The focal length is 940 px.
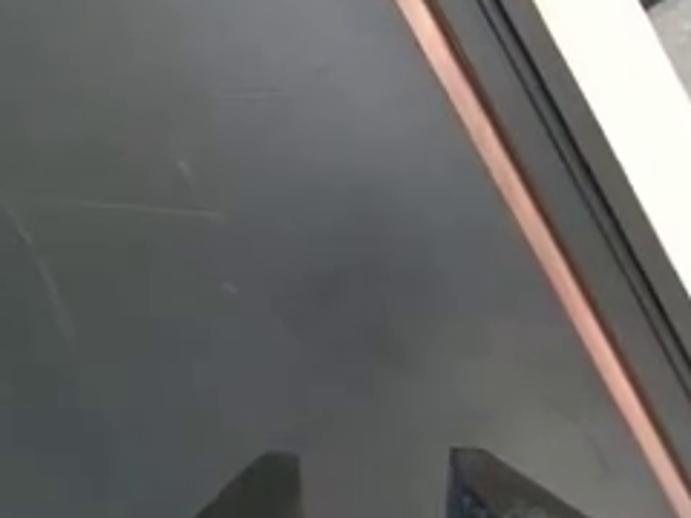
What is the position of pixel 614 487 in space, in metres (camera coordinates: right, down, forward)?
(0.071, 0.061, 0.252)

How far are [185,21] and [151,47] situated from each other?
0.011 meters

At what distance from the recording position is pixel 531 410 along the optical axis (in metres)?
0.252

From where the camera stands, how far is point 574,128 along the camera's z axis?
0.761ft

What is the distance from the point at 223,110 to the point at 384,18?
48 millimetres

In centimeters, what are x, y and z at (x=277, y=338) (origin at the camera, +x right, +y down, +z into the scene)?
(-1.9, 2.2, 25.2)

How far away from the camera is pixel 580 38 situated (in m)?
0.231

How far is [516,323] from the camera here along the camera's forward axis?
0.250m

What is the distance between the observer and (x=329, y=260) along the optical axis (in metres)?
0.251

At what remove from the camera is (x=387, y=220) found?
25.0 centimetres

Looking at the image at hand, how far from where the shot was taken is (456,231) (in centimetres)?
25.0

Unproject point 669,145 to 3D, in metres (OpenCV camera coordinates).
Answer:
(0.077, -0.027, 0.234)

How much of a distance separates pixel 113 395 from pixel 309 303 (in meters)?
0.060

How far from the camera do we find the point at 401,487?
254 mm

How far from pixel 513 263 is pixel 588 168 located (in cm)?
3.1

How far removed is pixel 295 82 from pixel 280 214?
0.035m

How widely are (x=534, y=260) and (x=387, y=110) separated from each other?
0.055 meters

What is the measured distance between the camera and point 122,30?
0.817 ft
